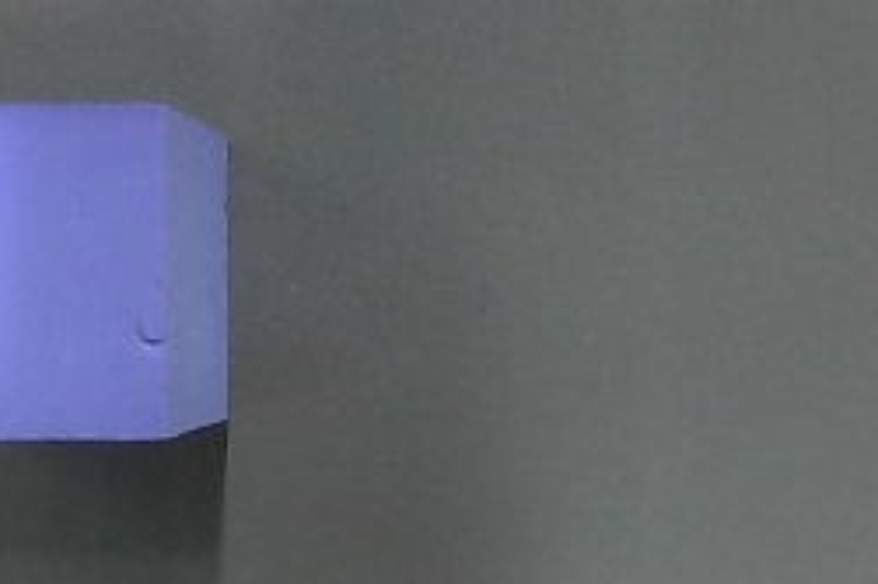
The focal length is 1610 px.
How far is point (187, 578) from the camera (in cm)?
34.4
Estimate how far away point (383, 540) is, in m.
0.341
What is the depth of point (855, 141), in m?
0.334
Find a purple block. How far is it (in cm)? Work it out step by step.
Pixel: (33, 292)
Opposite edges: (29, 106), (29, 438)
Size in pixels = 438 − 106 = 332 px
Physical size ≈ 5.9 cm
Depth = focal length × physical size / size in pixels = 1610 × 5.9 / 332 = 28.6 cm
